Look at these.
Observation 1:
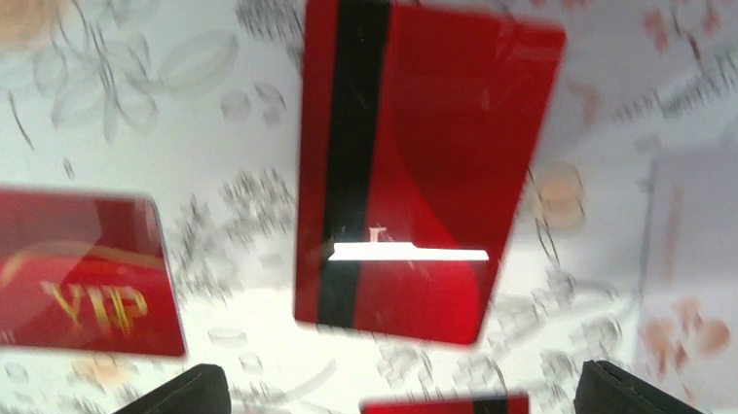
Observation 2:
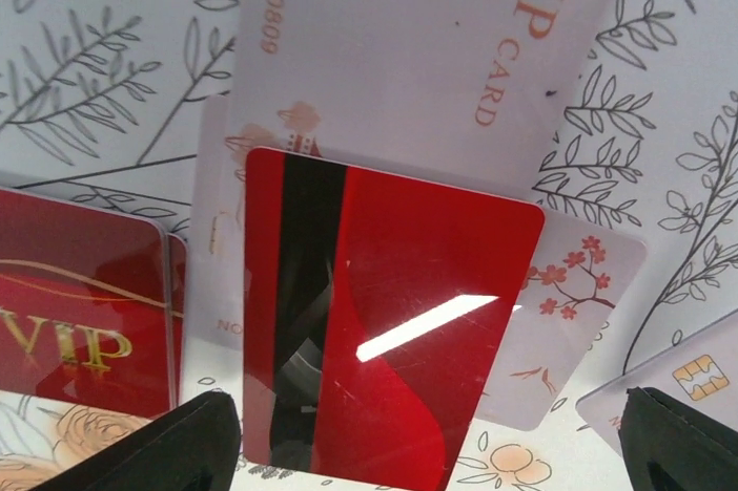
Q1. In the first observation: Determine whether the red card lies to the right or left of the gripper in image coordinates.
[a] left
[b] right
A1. [a]

